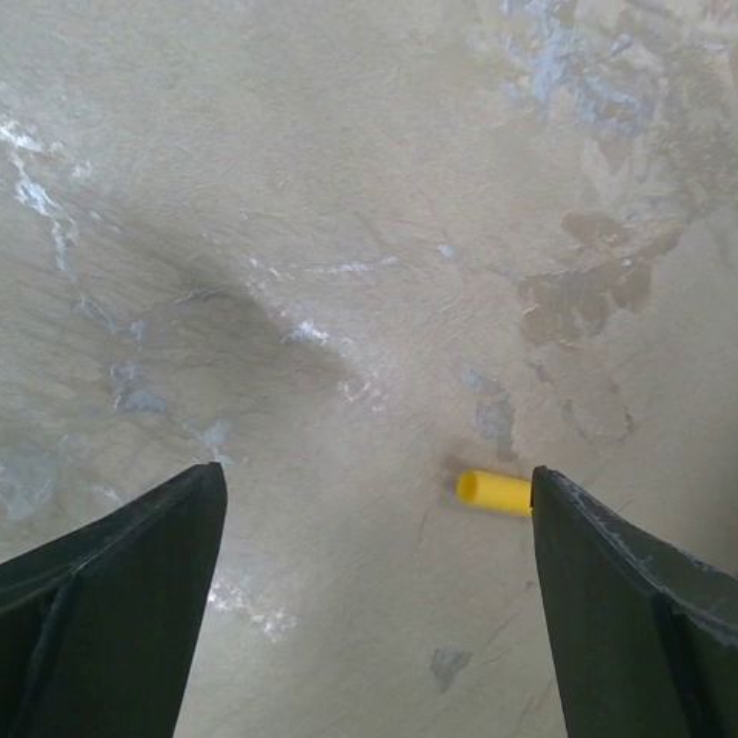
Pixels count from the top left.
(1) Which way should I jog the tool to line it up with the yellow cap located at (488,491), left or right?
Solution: The answer is right.
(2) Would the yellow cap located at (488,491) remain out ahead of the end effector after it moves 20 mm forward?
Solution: yes
